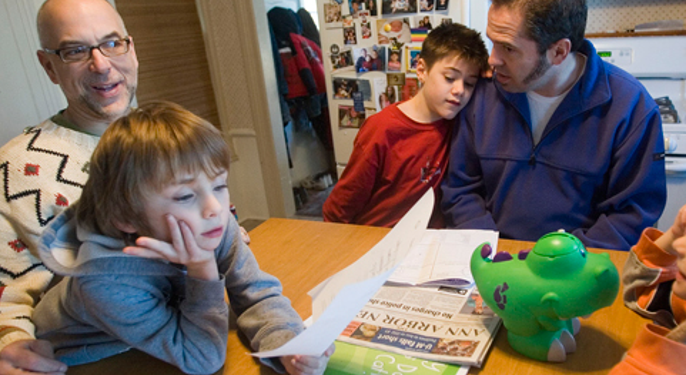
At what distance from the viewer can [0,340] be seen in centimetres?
83

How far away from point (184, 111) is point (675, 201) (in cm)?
203

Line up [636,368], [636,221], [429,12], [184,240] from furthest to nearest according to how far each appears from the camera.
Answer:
[429,12], [636,221], [184,240], [636,368]

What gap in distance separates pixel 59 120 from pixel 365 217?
89 centimetres

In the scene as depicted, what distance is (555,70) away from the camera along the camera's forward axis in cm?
132

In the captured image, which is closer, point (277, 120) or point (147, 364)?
point (147, 364)

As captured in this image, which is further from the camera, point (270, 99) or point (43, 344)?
point (270, 99)

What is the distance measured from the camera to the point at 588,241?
1166 millimetres

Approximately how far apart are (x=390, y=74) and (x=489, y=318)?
5.50ft

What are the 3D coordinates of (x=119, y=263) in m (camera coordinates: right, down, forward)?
(-0.32, 0.11, 0.74)

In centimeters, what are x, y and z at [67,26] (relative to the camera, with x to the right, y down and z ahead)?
(-57, -34, 109)

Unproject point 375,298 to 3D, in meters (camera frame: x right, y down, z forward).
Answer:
(0.06, 0.21, 0.96)

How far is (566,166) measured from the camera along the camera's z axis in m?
1.29

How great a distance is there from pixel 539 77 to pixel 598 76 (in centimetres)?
15

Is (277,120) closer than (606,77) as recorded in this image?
No

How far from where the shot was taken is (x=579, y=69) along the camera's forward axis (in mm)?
1343

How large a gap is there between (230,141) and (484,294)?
281 cm

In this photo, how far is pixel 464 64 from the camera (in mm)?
1429

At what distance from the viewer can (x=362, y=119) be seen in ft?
8.34

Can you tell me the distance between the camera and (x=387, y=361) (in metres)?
0.79

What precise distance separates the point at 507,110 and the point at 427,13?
925 millimetres

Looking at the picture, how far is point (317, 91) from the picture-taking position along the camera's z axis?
3644 millimetres

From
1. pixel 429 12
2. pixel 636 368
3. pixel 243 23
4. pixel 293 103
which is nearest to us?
pixel 636 368
